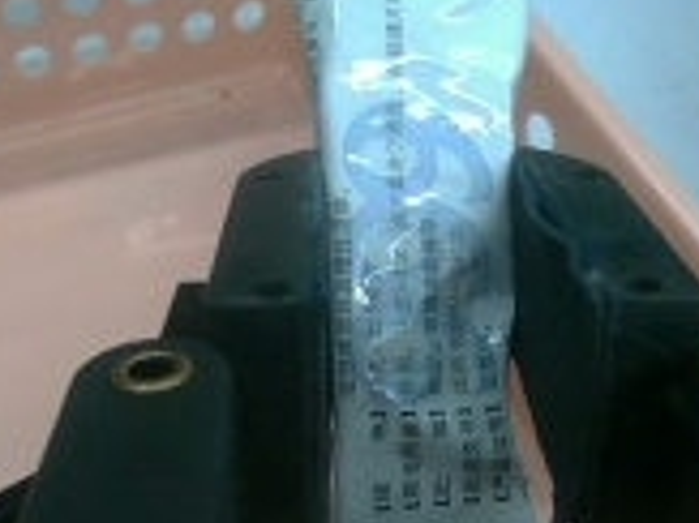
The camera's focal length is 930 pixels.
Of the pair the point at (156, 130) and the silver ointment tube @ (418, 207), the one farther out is the point at (156, 130).
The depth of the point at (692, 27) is 0.31 metres.
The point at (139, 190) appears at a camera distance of 0.25 metres.
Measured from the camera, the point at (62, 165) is 0.25 metres away.
